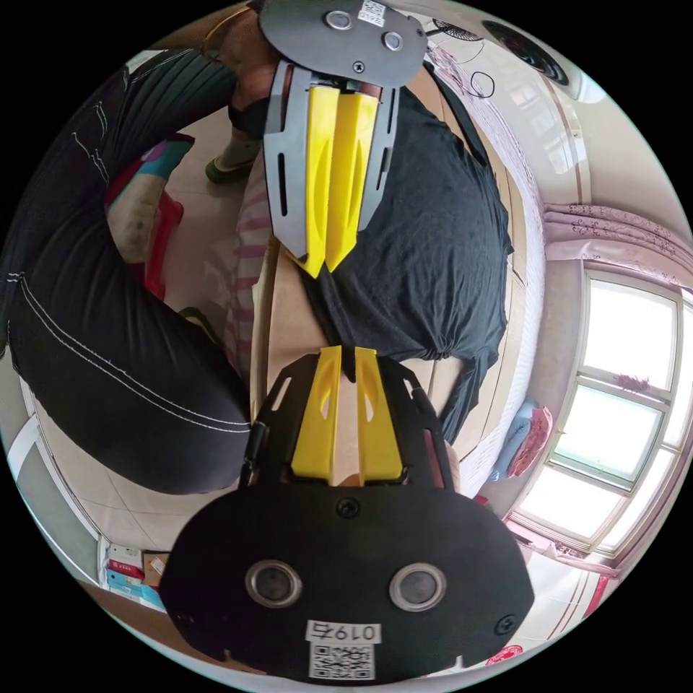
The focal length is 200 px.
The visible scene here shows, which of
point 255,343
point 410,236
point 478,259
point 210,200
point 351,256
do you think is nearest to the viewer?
point 255,343

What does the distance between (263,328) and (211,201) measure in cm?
112.5

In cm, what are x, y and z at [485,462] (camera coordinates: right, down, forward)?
(127.9, 99.8, 143.6)

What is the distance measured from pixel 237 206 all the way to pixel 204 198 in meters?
0.205

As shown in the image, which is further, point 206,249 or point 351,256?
point 206,249

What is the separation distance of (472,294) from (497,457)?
7.503 feet

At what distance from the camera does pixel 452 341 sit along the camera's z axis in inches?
18.62

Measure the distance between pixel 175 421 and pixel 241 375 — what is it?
178mm

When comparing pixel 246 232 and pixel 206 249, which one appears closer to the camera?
pixel 246 232

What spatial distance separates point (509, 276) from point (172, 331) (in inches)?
49.34

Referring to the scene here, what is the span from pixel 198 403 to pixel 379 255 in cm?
35.0

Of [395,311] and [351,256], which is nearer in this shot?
[351,256]

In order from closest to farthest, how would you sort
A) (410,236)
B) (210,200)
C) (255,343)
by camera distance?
(255,343)
(410,236)
(210,200)

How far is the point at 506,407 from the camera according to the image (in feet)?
4.296

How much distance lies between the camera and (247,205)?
0.306 m

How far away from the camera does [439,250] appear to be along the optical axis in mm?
405

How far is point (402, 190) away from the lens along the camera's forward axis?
0.321 meters

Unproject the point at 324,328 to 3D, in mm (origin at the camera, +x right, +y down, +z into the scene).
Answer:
(-30, -36, 298)

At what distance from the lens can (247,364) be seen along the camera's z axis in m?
0.335

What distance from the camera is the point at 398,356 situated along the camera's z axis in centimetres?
38.1

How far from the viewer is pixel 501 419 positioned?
51.55 inches

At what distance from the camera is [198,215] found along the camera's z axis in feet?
2.529

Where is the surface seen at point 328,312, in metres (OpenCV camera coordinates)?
(-0.024, -0.058, 0.293)
